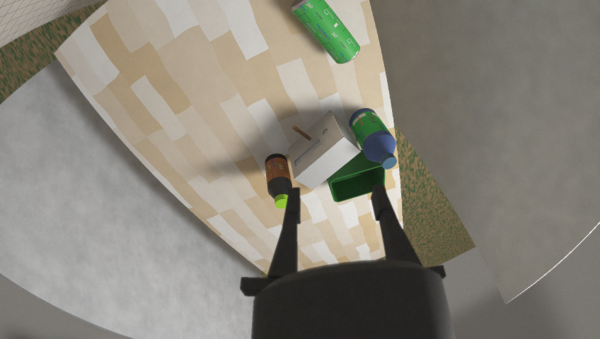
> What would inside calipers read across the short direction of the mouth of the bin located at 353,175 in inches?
3.2 inches
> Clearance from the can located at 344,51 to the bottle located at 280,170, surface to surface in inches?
9.6 inches
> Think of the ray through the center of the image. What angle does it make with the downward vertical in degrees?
44 degrees
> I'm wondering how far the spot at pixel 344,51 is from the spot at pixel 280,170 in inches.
10.8 inches
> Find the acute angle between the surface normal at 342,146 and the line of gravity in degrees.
0 degrees
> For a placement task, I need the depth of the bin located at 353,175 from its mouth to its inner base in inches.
2.5 inches
